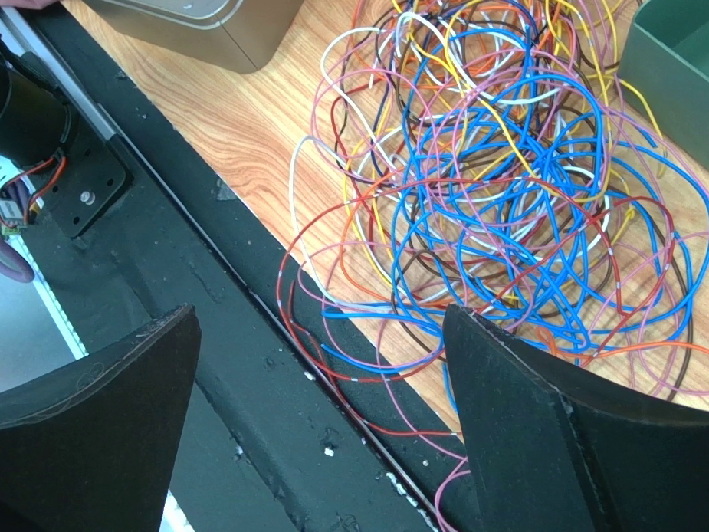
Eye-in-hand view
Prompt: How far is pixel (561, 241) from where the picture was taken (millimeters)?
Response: The camera sees pixel (561, 241) at a depth of 250 mm.

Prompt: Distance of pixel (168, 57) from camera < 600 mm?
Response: Yes

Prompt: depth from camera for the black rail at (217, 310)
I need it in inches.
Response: Seen from the camera, the black rail at (217, 310) lies at a depth of 12.7 in.

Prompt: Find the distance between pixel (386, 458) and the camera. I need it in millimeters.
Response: Relative to the camera, pixel (386, 458) sits at a depth of 276 mm.

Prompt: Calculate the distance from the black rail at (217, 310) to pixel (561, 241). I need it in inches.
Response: The 3D distance between the black rail at (217, 310) and pixel (561, 241) comes to 8.3 in.

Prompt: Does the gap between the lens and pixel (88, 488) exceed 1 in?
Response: Yes

